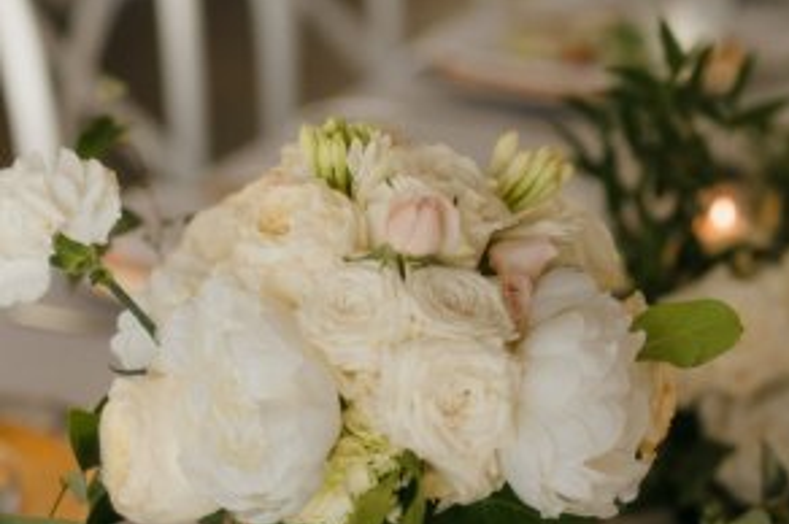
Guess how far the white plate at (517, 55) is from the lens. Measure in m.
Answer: The estimated depth of the white plate at (517, 55) from the camera is 3.35 m.
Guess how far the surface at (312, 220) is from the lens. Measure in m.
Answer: The estimated depth of the surface at (312, 220) from the camera is 1.60 m.
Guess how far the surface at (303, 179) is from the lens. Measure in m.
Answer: The estimated depth of the surface at (303, 179) from the camera is 1.64 m.
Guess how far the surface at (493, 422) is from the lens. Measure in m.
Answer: The estimated depth of the surface at (493, 422) from the camera is 1.57 m.
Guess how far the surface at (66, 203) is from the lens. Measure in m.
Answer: The estimated depth of the surface at (66, 203) from the camera is 1.62 m.
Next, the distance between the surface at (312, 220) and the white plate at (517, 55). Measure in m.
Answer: A string stretched from the surface at (312, 220) to the white plate at (517, 55) would measure 1.76 m.
